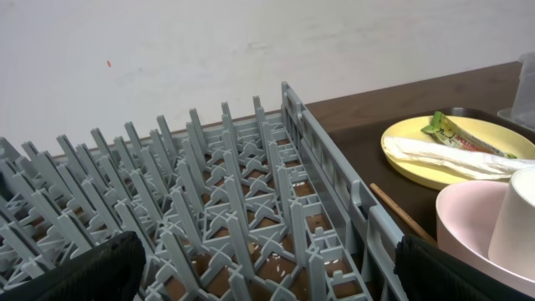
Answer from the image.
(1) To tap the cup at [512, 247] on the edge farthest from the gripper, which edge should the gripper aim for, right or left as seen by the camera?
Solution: Right
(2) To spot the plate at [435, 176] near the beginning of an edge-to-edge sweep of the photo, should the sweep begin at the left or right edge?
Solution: Right
